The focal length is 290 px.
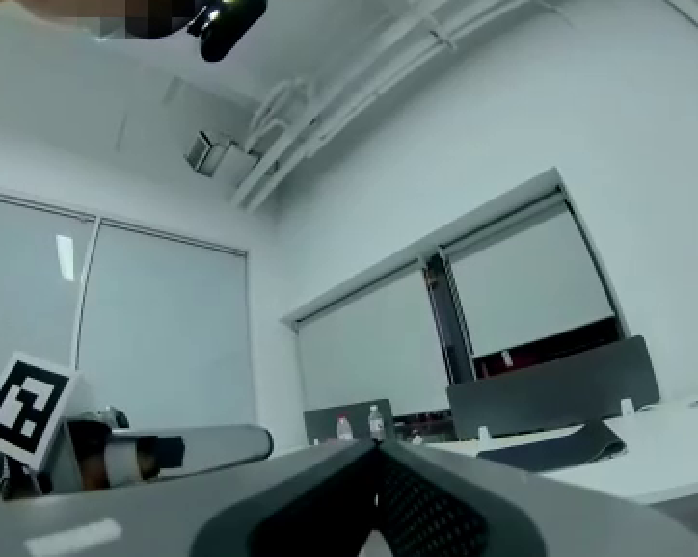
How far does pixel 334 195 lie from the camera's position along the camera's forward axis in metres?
2.112

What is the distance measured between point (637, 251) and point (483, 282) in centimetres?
71.7

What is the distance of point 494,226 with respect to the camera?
135.4 centimetres

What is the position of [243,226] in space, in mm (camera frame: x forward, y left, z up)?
(2462, 909, 455)

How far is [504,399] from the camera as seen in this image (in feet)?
3.126

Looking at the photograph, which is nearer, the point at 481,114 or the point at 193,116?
the point at 481,114

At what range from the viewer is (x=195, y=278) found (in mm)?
2042

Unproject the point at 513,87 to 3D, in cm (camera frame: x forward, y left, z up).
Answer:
(122.5, -81.9, 100.5)

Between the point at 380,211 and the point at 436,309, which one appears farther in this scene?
the point at 380,211

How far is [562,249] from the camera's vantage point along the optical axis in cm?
111.1

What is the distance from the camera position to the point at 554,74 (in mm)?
1071

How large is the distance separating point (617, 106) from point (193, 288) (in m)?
2.650

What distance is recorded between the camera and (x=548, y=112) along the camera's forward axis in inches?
42.36

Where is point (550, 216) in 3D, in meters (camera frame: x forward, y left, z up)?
(1.175, -0.939, 0.309)

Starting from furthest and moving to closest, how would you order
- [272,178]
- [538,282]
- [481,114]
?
[272,178]
[481,114]
[538,282]

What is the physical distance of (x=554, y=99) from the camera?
1.061m

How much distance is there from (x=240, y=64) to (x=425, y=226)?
2.182 m

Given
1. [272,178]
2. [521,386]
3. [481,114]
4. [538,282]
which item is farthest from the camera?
[272,178]

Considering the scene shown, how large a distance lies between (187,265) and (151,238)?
332mm

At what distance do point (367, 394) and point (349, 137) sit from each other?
72.88 inches

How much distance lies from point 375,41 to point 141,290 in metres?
2.092

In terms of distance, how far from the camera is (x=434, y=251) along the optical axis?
1589 millimetres

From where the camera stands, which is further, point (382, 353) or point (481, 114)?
point (382, 353)
